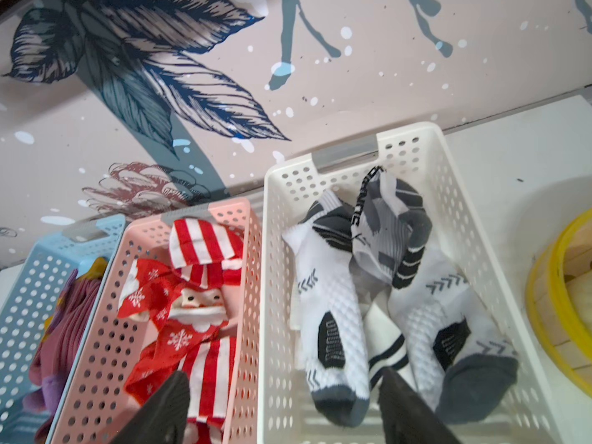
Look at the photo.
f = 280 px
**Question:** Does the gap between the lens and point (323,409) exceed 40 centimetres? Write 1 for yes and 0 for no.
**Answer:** 0

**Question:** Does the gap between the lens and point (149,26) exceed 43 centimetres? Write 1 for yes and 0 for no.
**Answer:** 0

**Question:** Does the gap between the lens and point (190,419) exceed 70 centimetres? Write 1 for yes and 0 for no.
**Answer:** 0

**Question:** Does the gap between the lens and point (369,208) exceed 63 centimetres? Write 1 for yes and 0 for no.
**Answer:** 0

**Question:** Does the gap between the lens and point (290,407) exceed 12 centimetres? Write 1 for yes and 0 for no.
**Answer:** 1

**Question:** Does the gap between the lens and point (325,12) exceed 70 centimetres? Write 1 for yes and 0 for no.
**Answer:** 0

